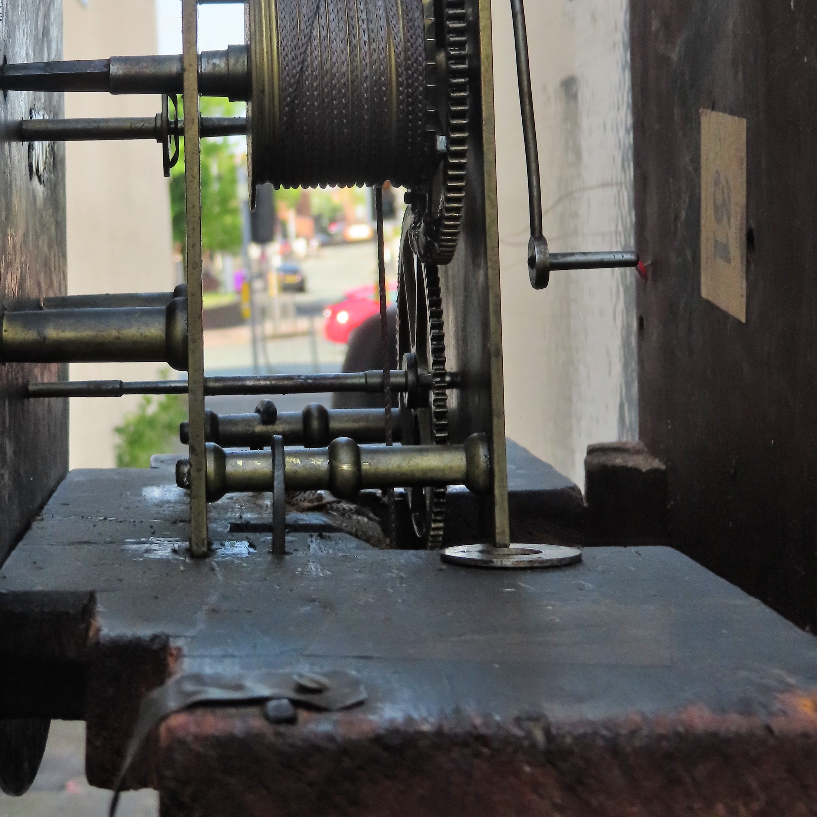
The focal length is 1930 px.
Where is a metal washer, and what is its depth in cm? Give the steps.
Position in the image: (511, 555)
Endpoints: (440, 555), (581, 557)
Span in pixels = sqrt((581 - 440)**2 + (557 - 555)**2) = 141 px
Actual span ~ 2.9 cm
Distance = focal length * actual span / span in pixels = 1930 * 2.9 / 141 = 39.7 cm
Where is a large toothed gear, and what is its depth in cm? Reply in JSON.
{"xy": [447, 69], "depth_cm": 42.7}
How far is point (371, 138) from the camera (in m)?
0.435
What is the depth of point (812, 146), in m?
0.398
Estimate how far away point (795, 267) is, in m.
0.410
